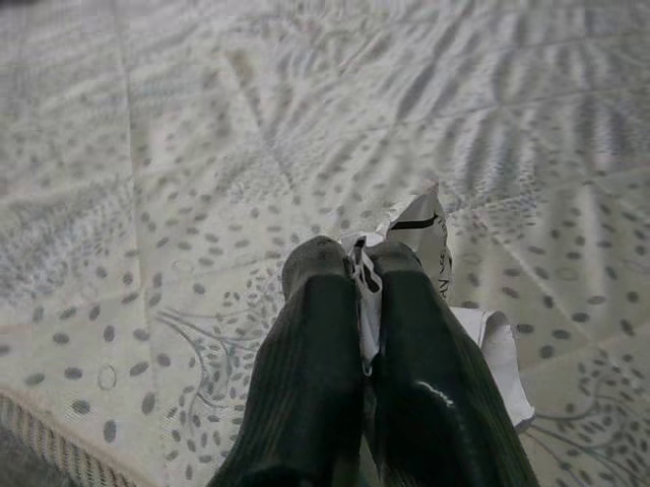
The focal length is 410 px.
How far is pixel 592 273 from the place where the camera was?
0.735 feet

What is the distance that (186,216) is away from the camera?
255 millimetres

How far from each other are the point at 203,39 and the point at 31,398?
0.403 m

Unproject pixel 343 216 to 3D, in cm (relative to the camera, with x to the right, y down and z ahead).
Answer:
(1.2, -1.5, 25.3)

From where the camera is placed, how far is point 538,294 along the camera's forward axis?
21.4cm

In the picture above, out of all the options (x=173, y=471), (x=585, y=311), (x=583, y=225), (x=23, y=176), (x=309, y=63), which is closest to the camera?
(x=173, y=471)

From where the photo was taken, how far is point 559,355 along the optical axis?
190 millimetres

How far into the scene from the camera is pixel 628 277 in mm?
223

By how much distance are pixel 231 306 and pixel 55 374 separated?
82mm

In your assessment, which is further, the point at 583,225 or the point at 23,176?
the point at 23,176

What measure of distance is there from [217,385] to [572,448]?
14.6 cm

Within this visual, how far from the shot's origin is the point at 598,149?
30.6 centimetres

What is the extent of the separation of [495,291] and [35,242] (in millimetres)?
260

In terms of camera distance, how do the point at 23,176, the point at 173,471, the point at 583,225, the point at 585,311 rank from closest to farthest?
the point at 173,471, the point at 585,311, the point at 583,225, the point at 23,176

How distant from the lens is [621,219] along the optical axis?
254 mm

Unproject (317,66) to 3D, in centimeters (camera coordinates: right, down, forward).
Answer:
(-0.7, -17.1, 40.2)

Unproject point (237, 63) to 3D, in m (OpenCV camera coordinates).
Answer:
(-0.086, -0.177, 0.408)

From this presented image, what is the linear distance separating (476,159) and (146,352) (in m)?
0.244

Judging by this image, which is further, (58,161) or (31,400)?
(58,161)

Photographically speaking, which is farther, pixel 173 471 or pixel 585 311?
pixel 585 311

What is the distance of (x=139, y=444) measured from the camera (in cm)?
16.5

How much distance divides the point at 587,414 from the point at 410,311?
0.155m

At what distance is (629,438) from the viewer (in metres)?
0.165
